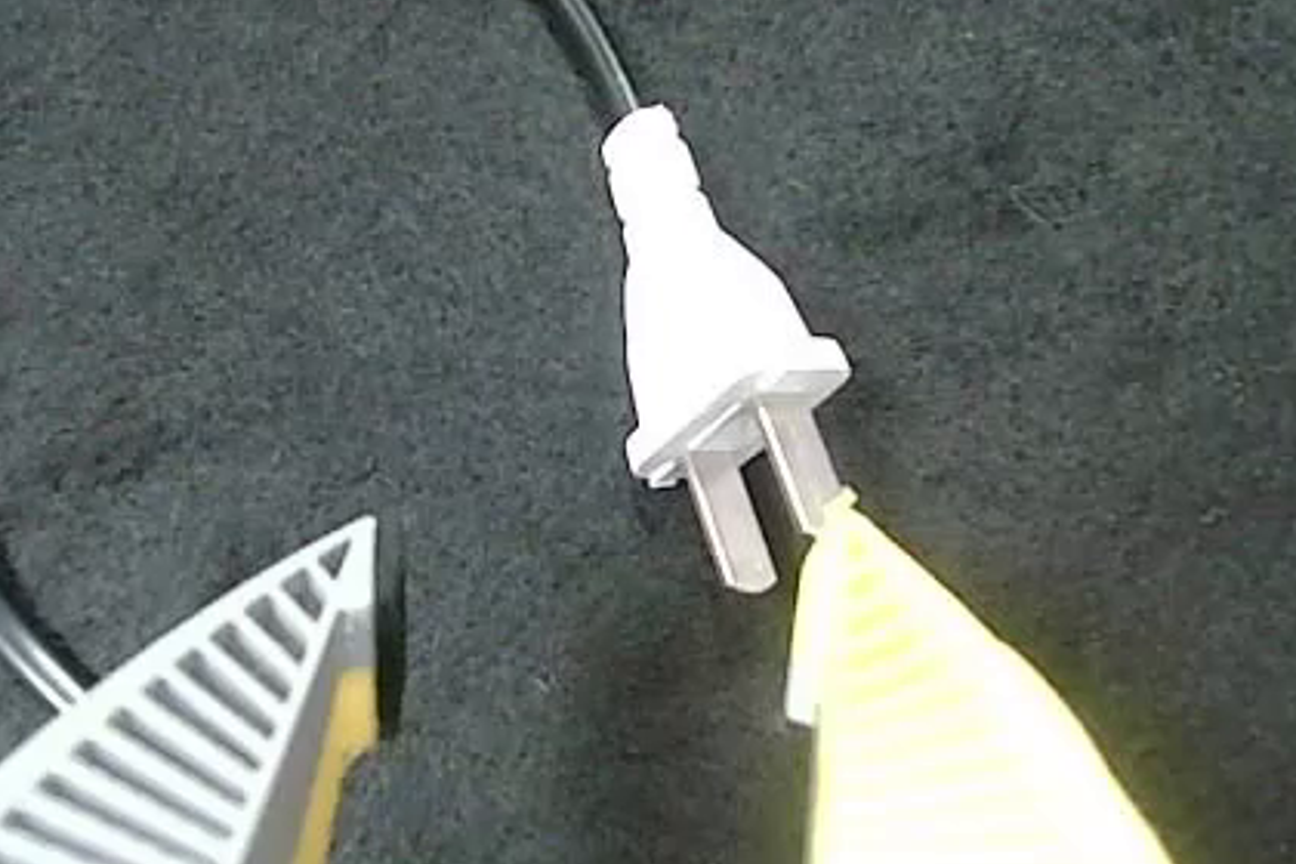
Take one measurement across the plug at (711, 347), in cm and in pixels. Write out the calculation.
Actual span ≈ 2.0 cm
Opposite edges: (628, 355), (825, 338)
Apparent span = √((825 - 628)² + (355 - 338)²) = 198 px
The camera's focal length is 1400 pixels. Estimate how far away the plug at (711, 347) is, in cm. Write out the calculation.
Depth = focal length × actual span / apparent span = 1400 × 2.0 / 198 = 14.1 cm
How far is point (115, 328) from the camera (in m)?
0.171
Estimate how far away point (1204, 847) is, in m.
0.135
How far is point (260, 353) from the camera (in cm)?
16.7
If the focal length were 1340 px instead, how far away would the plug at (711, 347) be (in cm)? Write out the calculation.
Depth = focal length × actual span / apparent span = 1340 × 2.0 / 198 = 13.5 cm
